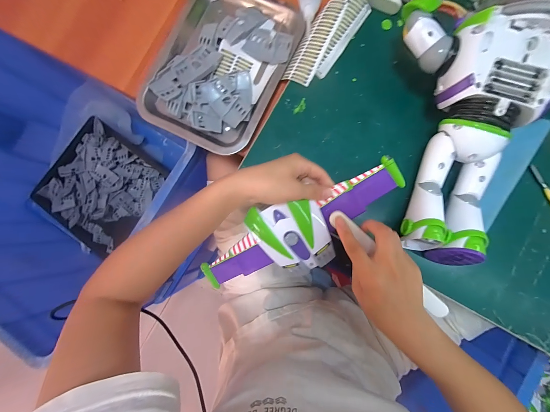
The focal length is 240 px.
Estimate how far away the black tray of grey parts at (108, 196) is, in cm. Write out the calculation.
Edge pixels: (139, 145), (70, 233)
Actual span ~ 33.9 cm
Span in pixels = sqrt((139 - 70)**2 + (233 - 145)**2) = 112 px
Depth = focal length * actual span / span in pixels = 240 * 33.9 / 112 = 72.6 cm
